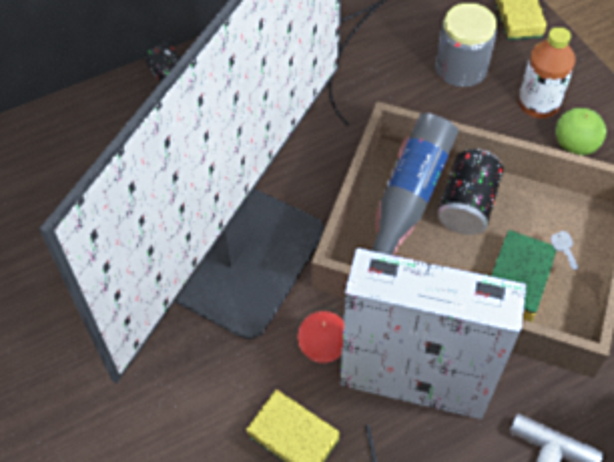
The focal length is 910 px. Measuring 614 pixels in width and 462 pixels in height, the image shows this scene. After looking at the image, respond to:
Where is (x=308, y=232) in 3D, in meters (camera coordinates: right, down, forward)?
(0.001, 0.001, 1.358)

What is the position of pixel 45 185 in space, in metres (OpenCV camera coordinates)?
(-0.411, -0.071, 1.416)

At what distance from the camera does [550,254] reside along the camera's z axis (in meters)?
1.301

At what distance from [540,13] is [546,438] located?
744 mm

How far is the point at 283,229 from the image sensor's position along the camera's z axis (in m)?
1.360

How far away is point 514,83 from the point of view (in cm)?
151.5

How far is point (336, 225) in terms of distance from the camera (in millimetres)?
1287

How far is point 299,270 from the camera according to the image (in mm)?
1325

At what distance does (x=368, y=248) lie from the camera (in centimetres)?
135.1

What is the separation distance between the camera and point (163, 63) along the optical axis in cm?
149.8

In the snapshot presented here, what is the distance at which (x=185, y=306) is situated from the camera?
1.298 meters

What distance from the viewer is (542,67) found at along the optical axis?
4.539 ft

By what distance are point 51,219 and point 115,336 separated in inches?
10.27

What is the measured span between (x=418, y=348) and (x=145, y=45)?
2.466ft

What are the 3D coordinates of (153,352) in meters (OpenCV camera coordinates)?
(-0.213, 0.168, 1.271)
